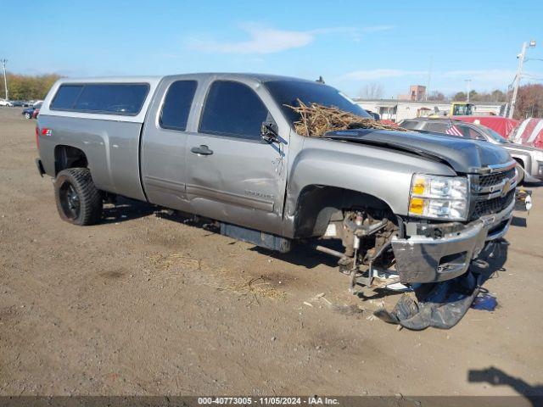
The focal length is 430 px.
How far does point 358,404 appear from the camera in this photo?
9.14 feet

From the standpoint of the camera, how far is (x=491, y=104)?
5088 centimetres

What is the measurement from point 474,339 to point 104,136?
4712 mm

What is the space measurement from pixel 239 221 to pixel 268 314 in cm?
102

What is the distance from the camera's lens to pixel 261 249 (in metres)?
5.56

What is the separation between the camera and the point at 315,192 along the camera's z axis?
394 cm

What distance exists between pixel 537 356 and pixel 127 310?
11.1ft

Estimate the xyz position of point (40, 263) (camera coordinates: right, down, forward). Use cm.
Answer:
(-259, 67, 486)

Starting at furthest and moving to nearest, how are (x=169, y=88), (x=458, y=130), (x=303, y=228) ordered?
(x=458, y=130), (x=169, y=88), (x=303, y=228)

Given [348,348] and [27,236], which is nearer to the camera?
[348,348]

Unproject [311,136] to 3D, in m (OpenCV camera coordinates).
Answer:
(0.37, -0.62, 4.00)

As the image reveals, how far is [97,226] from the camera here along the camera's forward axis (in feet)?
20.7

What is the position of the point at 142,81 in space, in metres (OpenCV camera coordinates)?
(-1.63, -1.54, 5.47)

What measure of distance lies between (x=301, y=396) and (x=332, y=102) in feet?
10.5

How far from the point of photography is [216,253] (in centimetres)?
534

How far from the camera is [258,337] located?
351 centimetres

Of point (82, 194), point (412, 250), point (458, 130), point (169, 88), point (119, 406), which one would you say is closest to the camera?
point (119, 406)

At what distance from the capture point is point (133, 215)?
275 inches

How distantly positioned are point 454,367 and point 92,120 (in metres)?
5.12

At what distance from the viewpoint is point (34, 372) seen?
2949mm

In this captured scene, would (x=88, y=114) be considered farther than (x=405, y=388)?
Yes

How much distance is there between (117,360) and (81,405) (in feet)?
1.60
